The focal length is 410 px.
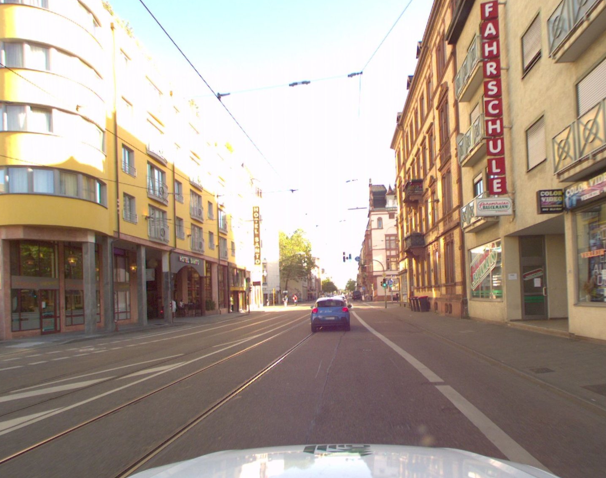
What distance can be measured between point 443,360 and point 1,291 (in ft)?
63.2

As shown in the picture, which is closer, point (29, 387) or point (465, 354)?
point (29, 387)

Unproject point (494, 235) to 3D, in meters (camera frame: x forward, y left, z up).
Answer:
(15.27, -7.37, 0.11)

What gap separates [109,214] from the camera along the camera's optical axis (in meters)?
22.5

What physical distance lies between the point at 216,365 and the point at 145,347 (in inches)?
248

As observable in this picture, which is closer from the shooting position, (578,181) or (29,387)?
(29,387)

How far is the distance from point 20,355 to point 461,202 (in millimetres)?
18957

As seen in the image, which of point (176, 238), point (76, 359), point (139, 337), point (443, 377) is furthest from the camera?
point (176, 238)

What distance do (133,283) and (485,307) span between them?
2382cm

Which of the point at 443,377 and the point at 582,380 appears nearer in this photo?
the point at 582,380

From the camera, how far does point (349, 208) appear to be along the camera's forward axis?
34744 mm

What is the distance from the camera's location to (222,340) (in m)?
15.9

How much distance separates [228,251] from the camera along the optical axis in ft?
141

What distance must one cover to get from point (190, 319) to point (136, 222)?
10.3 m

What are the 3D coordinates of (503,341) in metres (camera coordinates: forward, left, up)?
(10.48, -5.48, -2.74)

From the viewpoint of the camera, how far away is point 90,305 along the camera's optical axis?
20.3 m

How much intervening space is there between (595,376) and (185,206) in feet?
99.5

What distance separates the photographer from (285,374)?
783 cm

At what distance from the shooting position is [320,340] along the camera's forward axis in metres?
13.9

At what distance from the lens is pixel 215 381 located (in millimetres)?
7578

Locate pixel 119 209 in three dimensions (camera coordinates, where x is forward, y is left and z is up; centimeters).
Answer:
(2347, 993, 145)

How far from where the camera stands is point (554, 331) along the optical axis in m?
10.6

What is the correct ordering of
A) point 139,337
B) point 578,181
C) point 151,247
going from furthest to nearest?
point 151,247 > point 139,337 > point 578,181
